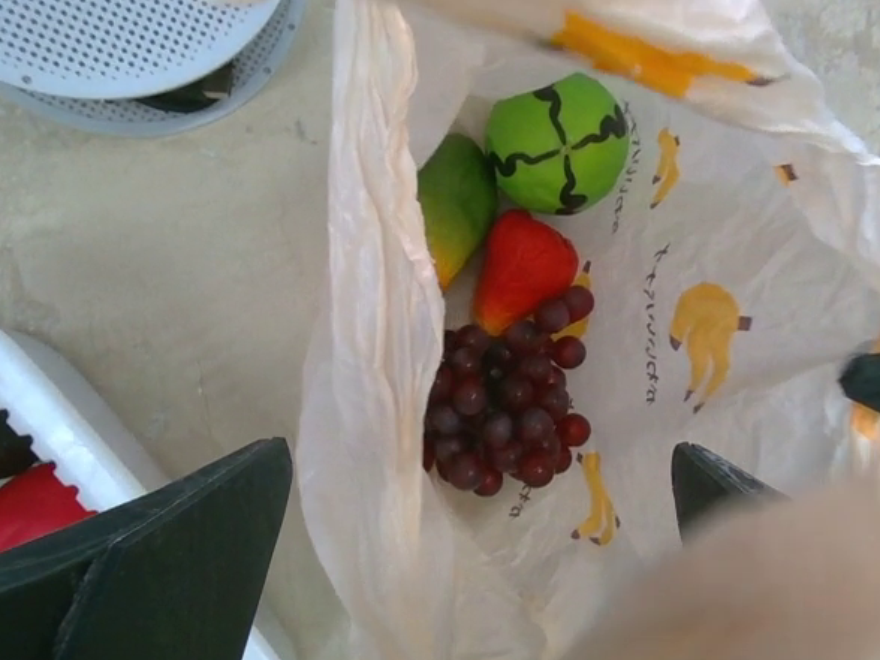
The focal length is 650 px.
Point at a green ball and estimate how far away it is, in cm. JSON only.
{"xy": [557, 141], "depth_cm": 33.4}
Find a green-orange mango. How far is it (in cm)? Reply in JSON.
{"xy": [455, 205], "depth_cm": 34.9}
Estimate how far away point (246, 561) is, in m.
0.122
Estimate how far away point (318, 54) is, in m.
0.382
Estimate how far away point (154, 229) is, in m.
0.363
